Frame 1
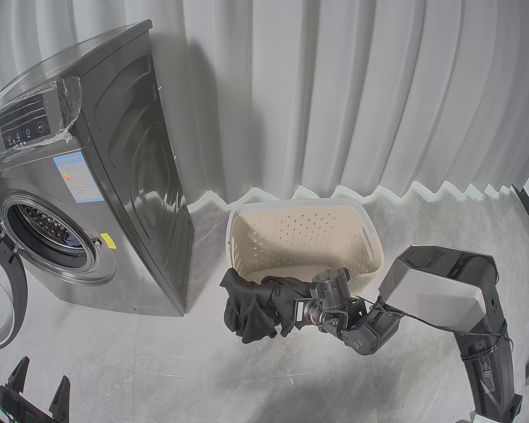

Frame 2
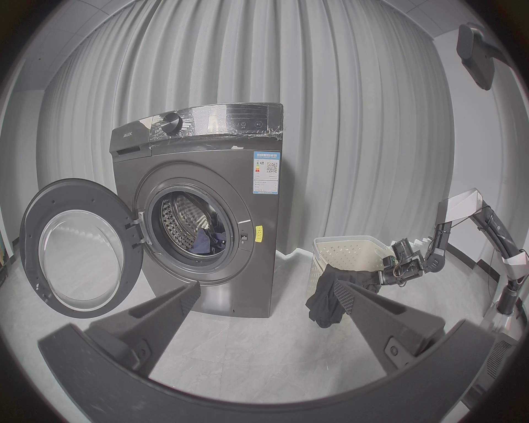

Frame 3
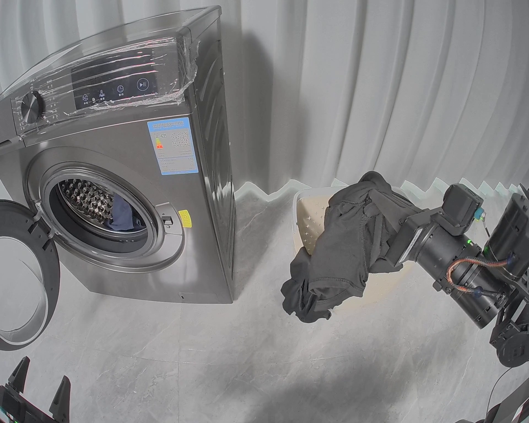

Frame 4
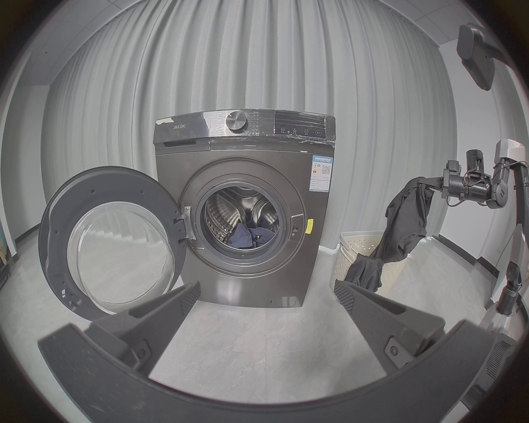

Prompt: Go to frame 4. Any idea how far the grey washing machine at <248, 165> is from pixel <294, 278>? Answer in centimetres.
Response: Roughly 47.9 centimetres in a straight line.

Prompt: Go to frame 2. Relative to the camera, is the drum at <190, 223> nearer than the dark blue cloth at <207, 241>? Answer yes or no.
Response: no

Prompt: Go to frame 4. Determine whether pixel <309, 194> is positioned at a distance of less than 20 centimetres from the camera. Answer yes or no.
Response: no

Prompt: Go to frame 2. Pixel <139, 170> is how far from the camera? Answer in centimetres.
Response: It's roughly 36.2 centimetres from the lens.

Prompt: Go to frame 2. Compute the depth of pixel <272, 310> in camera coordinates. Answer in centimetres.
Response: About 64.0 centimetres from the camera.

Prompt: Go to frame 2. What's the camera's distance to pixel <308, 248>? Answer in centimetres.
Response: 111.8 centimetres from the camera.

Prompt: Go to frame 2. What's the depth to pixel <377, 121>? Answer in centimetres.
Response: It's roughly 76.0 centimetres from the lens.

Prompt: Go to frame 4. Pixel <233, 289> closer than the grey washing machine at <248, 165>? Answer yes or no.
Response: no

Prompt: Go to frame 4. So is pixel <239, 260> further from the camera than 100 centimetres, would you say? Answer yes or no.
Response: no

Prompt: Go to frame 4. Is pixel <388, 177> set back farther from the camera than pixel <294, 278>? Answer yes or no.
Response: yes

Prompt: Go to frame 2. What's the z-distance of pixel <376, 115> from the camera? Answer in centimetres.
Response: It's about 75.3 centimetres away.

